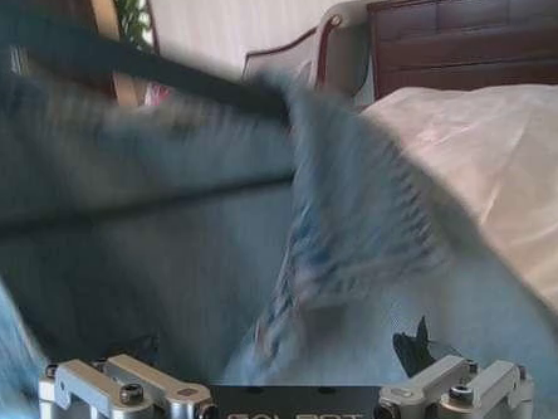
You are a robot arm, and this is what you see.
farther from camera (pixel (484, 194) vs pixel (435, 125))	Pixel (435, 125).
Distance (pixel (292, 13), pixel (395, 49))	1.07 meters.
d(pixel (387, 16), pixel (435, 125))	2.00 meters.
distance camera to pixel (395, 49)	2.97 meters.
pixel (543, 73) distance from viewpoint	2.64 meters.
